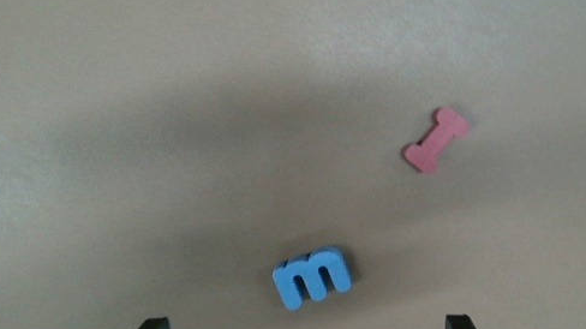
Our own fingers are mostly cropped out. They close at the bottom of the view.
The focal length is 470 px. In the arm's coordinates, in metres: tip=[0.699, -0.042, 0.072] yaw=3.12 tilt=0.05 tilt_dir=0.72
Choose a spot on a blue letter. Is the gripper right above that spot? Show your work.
Blue letter: pixel (304, 267)
Where the gripper would land: (322, 249)
Gap right in the image ~ -0.009 m
Gap up in the image ~ -0.009 m
Image right, in the arm's axes = (cos(yaw), sin(yaw)) = (cos(3.12), sin(3.12)) = (-1.000, 0.022)
Image up, in the arm's axes = (-sin(yaw), cos(yaw)) = (-0.022, -1.000)
Move = gap right * image right + gap up * image up = -0.009 * (-1.000, 0.022) + (-0.009) * (-0.022, -1.000) = (0.009, 0.009) m
New position = tip + move = (0.699, -0.042) + (0.009, 0.009) = (0.708, -0.033) m
Distance to move = sqrt(0.009**2 + 0.009**2) = 0.013 m
Lined up (within 0.02 m)? 0.013 < 0.02, so yes
